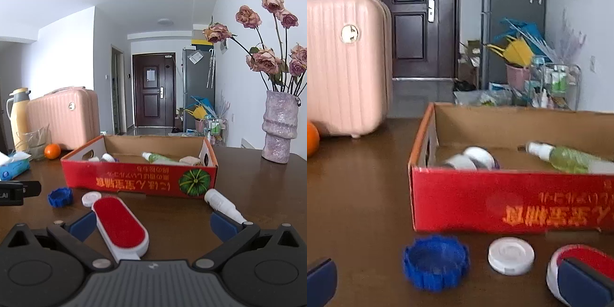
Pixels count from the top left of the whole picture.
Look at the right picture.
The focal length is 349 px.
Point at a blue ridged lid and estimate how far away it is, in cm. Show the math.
Position in the image: (434, 262)
Edge pixels: (402, 263), (469, 263)
Apparent size = 469 − 402 = 67 px
Actual size ≈ 5.5 cm
Depth = focal length × actual size ÷ apparent size = 349 × 5.5 ÷ 67 = 28.6 cm
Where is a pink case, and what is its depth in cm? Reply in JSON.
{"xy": [310, 64], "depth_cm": 50.4}
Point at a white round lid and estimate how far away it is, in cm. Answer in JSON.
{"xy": [510, 256], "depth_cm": 29.6}
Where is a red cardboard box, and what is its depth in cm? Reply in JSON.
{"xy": [556, 198], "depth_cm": 31.7}
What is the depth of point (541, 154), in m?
0.48
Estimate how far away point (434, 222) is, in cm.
33.5
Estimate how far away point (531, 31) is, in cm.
246.1
